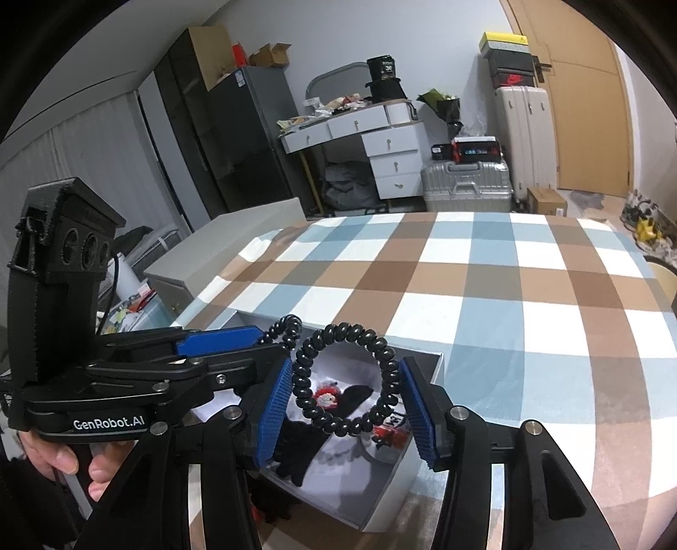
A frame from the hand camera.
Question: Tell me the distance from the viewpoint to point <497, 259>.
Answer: approximately 27.5cm

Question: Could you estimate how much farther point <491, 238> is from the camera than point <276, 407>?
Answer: approximately 22.7cm

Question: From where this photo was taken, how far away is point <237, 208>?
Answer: approximately 231.9cm

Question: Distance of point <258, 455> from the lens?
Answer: approximately 6.4cm

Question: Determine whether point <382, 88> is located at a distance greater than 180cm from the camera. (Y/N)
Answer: N

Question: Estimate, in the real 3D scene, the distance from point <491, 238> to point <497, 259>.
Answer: approximately 5.4cm

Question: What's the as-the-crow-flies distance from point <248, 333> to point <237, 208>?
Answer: approximately 253.3cm

